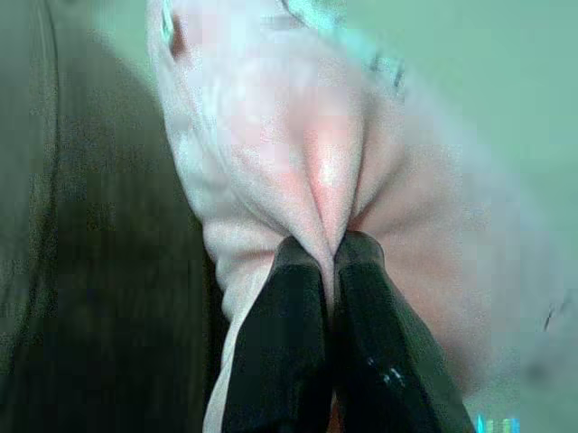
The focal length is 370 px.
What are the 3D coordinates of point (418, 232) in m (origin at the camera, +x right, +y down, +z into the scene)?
(0.041, 0.005, 0.119)

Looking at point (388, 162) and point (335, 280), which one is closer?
point (335, 280)

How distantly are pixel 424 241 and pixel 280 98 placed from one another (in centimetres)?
6.3

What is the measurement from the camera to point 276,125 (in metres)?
0.100

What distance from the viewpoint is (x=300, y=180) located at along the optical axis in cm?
9.0

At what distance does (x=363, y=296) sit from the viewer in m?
0.067

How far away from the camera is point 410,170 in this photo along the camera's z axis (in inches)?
4.65

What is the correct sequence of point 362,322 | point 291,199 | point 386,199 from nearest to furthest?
point 362,322
point 291,199
point 386,199

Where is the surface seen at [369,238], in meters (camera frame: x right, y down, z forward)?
(0.018, 0.005, 0.088)

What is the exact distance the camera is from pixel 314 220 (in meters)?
0.084

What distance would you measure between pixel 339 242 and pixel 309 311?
0.023 metres

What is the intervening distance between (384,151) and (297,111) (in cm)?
2.8

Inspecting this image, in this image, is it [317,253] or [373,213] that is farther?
[373,213]

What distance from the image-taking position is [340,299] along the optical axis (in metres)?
0.070

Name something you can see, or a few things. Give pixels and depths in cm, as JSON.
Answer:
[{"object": "pink pillow", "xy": [298, 135], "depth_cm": 9.8}]

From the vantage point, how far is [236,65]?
12.3cm

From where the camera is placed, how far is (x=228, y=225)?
140 millimetres
